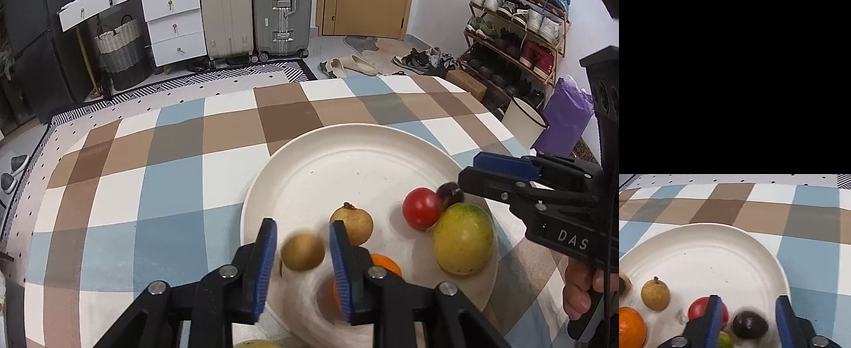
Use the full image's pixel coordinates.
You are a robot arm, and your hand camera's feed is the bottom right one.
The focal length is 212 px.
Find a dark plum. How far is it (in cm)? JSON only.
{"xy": [749, 325], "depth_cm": 14.2}
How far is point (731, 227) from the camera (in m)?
0.215
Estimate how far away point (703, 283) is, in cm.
20.3
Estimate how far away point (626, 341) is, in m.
0.139
